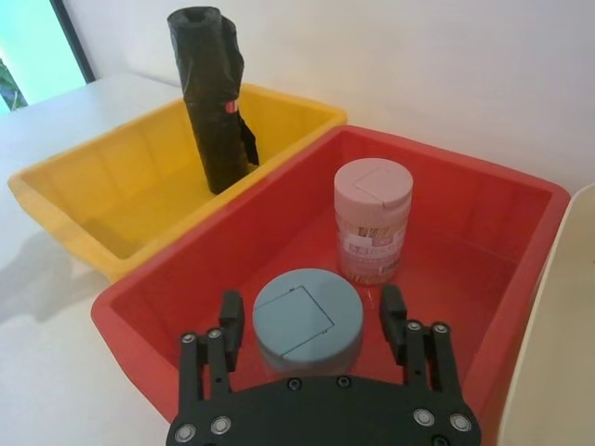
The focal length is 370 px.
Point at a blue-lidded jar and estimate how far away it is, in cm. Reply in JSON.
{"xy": [307, 321], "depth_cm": 15.7}
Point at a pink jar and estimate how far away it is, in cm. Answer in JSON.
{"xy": [372, 218], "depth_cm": 22.2}
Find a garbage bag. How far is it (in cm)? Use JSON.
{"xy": [212, 103], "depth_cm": 30.0}
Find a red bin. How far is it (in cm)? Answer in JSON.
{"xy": [465, 195], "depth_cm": 26.6}
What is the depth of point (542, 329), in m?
0.233
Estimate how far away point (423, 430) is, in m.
0.097
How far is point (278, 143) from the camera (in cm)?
39.4
